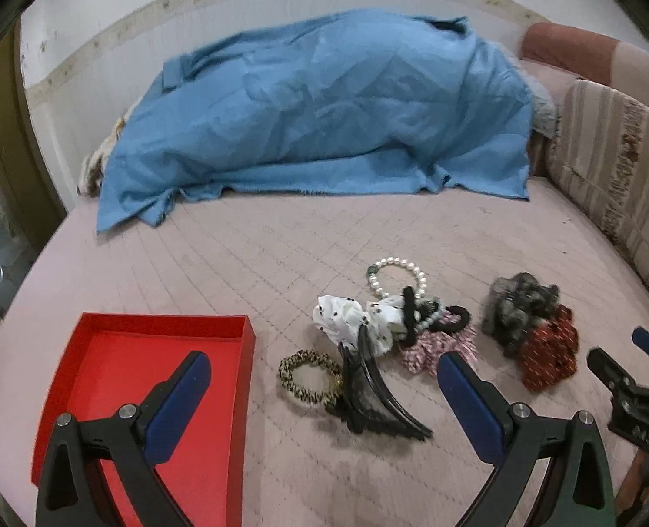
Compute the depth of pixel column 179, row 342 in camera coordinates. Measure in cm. about 24 centimetres
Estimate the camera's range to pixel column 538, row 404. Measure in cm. about 17 centimetres
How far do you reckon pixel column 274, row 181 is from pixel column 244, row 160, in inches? about 3 inches
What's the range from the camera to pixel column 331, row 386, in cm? about 21 centimetres
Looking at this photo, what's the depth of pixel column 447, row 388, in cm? about 9 centimetres
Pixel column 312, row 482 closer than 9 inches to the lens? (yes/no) yes
